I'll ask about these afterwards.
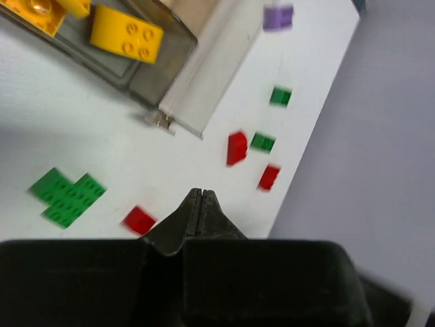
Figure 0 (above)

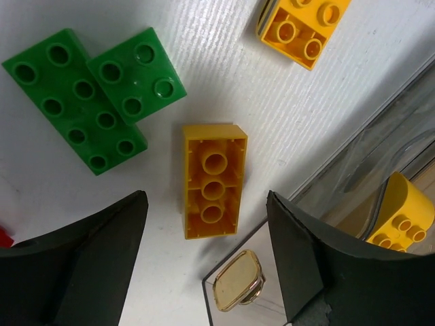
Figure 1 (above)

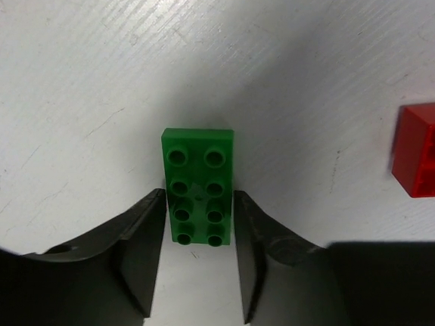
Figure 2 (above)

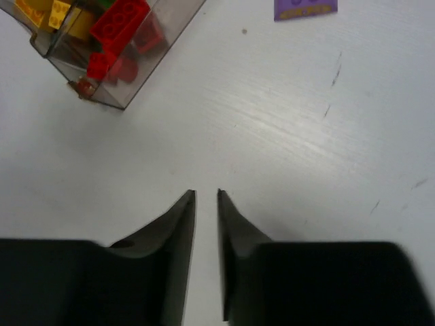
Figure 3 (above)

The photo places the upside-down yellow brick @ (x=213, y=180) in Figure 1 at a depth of 14.2 cm.
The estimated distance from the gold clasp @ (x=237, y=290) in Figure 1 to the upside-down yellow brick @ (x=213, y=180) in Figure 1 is 7.1 cm.
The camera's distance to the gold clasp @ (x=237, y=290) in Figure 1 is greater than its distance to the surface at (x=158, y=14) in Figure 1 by 3.9 cm.
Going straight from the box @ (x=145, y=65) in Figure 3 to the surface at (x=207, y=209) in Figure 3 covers 18.5 cm.
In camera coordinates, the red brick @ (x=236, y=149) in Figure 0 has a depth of 46.6 cm.
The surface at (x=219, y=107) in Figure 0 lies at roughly 41.8 cm from the camera.
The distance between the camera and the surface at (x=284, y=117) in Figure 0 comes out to 57.7 cm.
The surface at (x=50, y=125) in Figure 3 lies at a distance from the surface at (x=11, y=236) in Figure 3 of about 18.2 cm.
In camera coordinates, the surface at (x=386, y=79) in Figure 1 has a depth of 16.4 cm.
